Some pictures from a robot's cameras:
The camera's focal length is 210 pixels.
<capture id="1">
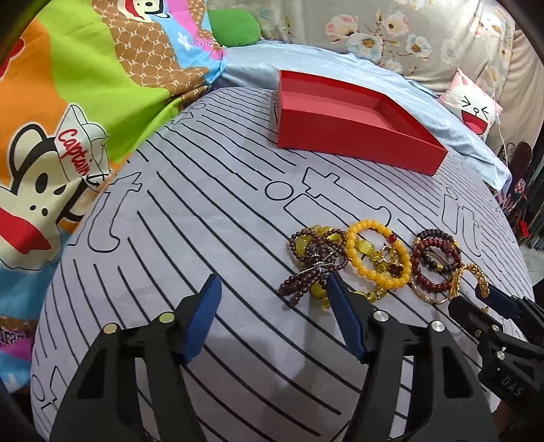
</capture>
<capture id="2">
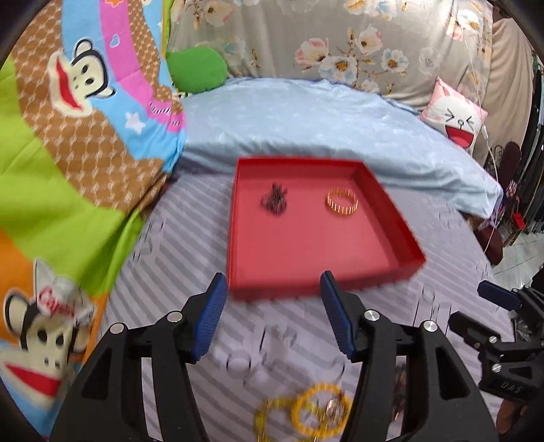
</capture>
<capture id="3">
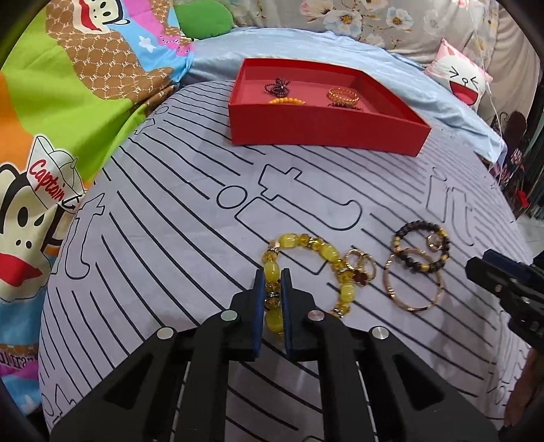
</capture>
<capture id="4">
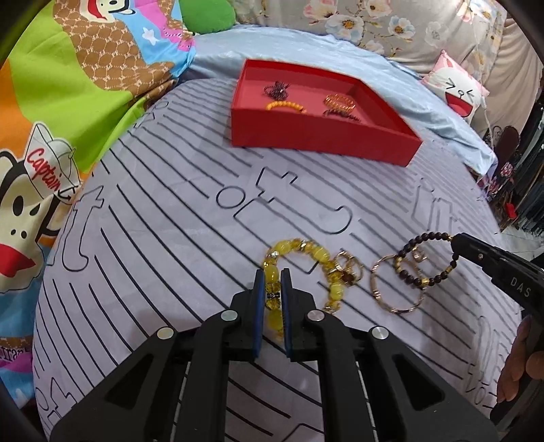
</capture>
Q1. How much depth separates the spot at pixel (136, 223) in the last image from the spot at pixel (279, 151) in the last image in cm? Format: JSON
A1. {"value_cm": 7}

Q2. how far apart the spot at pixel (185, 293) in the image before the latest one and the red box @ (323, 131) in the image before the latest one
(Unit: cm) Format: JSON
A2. {"value_cm": 19}

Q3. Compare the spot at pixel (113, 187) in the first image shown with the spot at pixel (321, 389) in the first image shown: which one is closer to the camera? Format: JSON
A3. {"value": "spot at pixel (321, 389) in the first image shown"}

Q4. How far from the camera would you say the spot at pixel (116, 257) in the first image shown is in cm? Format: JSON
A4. {"value_cm": 12}

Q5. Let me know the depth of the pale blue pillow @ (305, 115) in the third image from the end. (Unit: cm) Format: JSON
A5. {"value_cm": 57}

